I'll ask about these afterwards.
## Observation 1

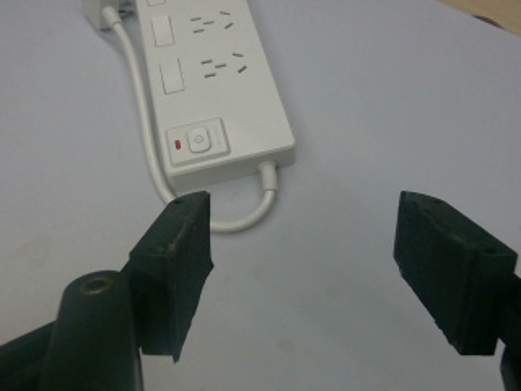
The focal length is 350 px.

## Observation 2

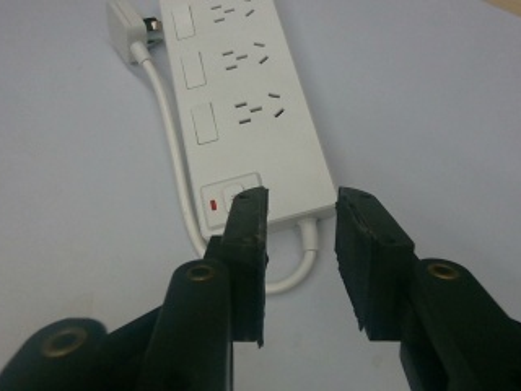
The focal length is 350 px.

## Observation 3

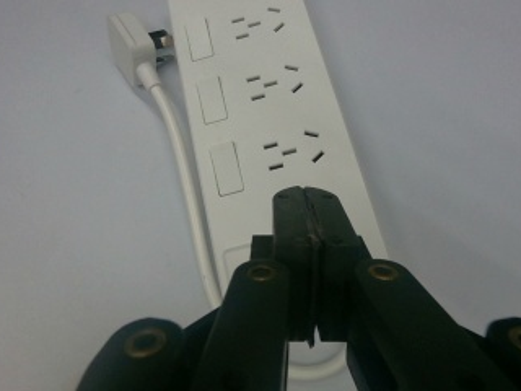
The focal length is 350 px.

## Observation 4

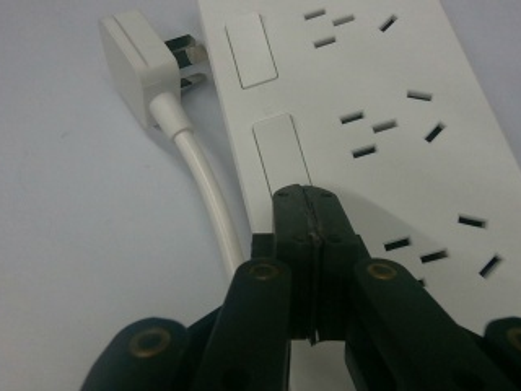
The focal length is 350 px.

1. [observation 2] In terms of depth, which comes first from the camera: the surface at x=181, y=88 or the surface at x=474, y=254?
surface at x=474, y=254
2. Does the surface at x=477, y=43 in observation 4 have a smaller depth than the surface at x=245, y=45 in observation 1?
Yes
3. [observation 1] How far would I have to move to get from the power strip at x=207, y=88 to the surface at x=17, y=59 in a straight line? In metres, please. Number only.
0.172
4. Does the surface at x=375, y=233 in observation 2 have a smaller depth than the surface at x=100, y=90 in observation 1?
Yes
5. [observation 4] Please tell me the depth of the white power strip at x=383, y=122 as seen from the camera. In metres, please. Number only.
0.115
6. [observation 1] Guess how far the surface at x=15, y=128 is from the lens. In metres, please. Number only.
0.265
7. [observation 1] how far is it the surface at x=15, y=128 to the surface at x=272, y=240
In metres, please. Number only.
0.209
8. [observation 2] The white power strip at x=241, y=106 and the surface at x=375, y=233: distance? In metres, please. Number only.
0.179
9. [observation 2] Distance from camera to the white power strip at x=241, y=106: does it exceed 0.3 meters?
No
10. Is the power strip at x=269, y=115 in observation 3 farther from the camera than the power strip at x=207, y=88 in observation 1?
No
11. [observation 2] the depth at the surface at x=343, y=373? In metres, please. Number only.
0.203
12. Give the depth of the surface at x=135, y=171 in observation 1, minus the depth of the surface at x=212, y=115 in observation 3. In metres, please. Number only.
0.046
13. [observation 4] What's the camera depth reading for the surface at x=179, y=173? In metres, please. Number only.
0.152
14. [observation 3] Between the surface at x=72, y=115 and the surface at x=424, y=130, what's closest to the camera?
surface at x=424, y=130
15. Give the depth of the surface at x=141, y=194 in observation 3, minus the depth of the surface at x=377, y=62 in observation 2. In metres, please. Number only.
-0.039
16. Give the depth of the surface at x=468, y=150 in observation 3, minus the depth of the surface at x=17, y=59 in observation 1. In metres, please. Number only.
-0.091
